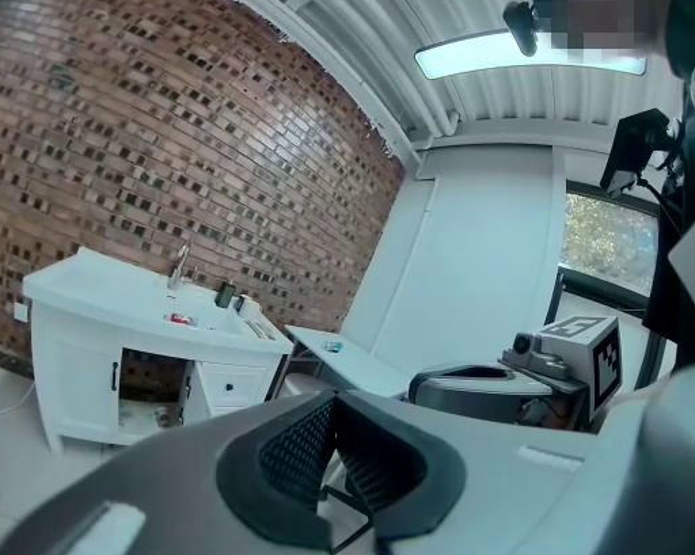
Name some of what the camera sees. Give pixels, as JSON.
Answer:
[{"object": "cabinet", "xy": [105, 315]}]

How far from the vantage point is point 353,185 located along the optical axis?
1.572m

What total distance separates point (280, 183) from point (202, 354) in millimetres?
1025

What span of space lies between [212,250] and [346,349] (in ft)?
3.589

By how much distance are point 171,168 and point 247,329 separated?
0.879 m

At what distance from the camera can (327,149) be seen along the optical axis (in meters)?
1.330

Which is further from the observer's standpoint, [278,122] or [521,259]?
[521,259]

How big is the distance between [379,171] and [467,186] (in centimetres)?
76.4

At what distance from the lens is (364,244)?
1.816 m

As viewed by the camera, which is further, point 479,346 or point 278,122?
point 479,346

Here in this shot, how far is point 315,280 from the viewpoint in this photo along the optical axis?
60.37 inches

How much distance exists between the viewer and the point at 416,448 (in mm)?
50

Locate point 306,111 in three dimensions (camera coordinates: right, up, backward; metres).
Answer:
(-0.255, 1.092, -1.143)

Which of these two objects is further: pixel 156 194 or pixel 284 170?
pixel 284 170

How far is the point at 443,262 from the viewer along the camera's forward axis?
4.894 ft

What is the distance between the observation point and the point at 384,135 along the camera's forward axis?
1678mm

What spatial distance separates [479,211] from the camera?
56.18 inches

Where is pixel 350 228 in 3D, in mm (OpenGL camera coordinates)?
(29, 399, -1656)
